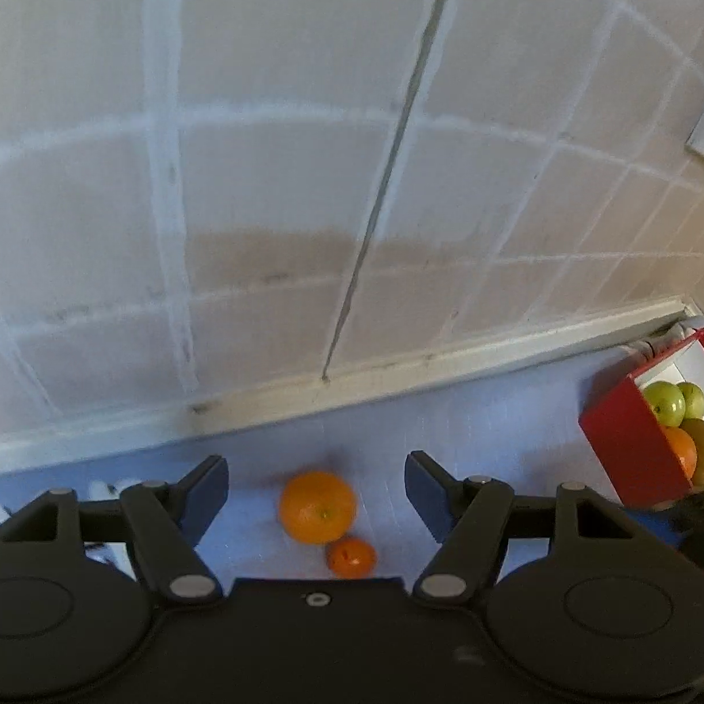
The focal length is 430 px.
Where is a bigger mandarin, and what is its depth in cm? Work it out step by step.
Pixel: (316, 510)
Endpoints: (278, 507), (356, 507)
Span in pixels = 356 - 278 = 78 px
Real span: about 3.9 cm
Distance = focal length * real span / span in pixels = 430 * 3.9 / 78 = 21.5 cm
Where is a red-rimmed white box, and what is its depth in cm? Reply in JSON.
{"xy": [620, 427], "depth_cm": 25.4}
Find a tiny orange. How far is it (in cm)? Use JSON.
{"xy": [352, 556], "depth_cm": 20.0}
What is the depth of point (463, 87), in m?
0.116
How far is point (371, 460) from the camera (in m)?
0.238
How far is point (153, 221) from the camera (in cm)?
12.5
